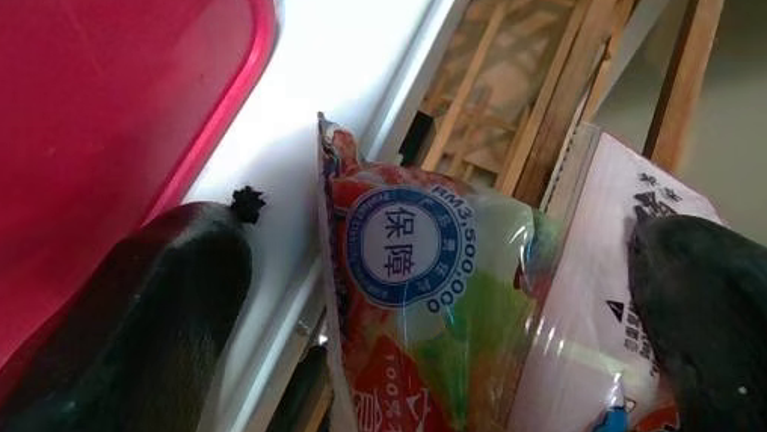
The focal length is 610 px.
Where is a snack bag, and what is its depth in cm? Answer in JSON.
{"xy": [440, 262], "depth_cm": 9.8}
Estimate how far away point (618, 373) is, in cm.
9.3
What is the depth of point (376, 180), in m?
0.105
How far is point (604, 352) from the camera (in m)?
0.094
